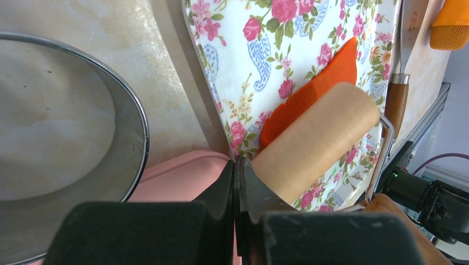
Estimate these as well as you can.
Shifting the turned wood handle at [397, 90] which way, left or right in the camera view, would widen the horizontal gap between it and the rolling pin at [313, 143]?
Right
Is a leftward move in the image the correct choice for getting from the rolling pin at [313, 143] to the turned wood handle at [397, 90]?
No
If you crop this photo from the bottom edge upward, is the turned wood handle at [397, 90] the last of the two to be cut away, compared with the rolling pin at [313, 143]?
Yes
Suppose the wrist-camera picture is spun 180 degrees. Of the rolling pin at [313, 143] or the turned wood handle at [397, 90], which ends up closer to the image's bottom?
The turned wood handle
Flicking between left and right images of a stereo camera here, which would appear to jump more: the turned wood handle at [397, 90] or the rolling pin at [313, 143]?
The rolling pin
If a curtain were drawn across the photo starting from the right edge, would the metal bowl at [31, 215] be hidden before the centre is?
No
